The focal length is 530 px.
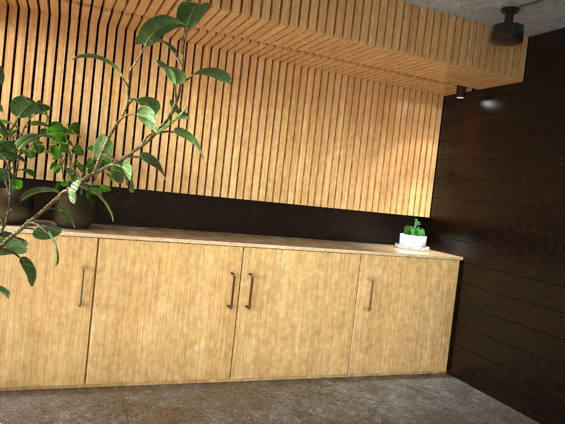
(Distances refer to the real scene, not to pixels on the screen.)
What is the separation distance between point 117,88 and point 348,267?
273 cm

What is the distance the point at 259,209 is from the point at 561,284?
2898mm

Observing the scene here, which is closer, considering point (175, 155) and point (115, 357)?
point (115, 357)

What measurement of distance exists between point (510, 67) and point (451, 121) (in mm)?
1062

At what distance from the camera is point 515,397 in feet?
16.1

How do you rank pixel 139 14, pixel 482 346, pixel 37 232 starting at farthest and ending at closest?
pixel 482 346 → pixel 139 14 → pixel 37 232

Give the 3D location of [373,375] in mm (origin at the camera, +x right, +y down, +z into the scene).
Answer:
(928, 1664, 5380)

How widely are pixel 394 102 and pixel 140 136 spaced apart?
9.25 feet

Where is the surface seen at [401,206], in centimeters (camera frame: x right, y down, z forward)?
(135, -6, 603)

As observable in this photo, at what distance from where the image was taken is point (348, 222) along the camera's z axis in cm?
601

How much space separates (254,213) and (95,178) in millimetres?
1731

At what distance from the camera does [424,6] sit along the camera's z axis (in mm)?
4578

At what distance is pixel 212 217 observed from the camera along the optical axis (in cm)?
539

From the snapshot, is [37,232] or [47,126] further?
[47,126]

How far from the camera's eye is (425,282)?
18.0 feet

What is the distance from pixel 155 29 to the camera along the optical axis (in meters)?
2.29

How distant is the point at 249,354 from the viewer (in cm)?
479

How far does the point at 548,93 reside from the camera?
4.82 metres

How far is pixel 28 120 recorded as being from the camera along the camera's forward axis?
423cm

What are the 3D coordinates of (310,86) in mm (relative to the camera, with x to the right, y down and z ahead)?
(290, -1309, 5467)

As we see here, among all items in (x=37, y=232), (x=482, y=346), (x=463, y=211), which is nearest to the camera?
(x=37, y=232)

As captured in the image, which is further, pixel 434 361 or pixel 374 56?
pixel 434 361

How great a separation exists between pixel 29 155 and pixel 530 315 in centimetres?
453
